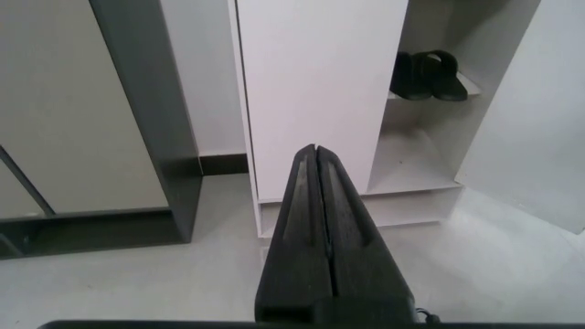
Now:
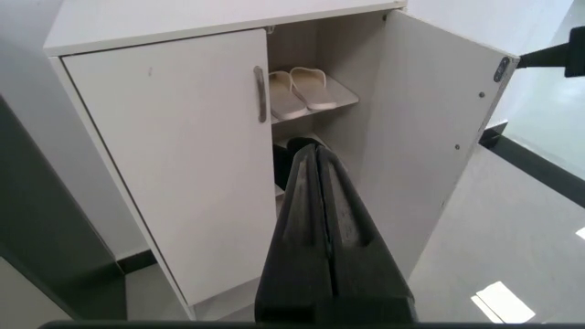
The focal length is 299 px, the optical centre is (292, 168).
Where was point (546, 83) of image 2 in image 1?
out of view
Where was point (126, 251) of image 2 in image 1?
[210, 150]
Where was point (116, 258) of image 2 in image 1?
[199, 153]
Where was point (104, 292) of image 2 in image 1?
[183, 172]
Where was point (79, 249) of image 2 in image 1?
[172, 116]
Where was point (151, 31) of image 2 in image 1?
out of view
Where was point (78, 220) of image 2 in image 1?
[176, 93]
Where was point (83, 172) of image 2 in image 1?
[192, 42]
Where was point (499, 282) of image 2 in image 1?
out of view
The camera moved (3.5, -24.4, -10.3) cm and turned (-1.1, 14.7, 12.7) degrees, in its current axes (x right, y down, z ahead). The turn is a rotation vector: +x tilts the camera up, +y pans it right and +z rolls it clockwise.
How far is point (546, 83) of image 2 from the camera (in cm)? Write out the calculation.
Same point in image 1: out of view, so can't triangulate
Depth by eye ≈ 134.4 cm
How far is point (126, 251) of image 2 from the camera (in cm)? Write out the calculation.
Same point in image 1: (210, 150)
Lens distortion: small
Without the rotation = (210, 150) rotated by (1.1, -14.7, -12.7) degrees = (117, 172)
Shift in y = 172 − 251 = -79 px
Pixels from centre = 172 − 168 = 4 px
Depth = (focal length × move down − pixels from centre × move ahead) ÷ shift = (299 × (-24.4) − 4 × (-10.3)) ÷ (-79) = (-7295.6 − (-41.2)) ÷ (-79) = -7254.4 ÷ (-79) = 91.8 cm
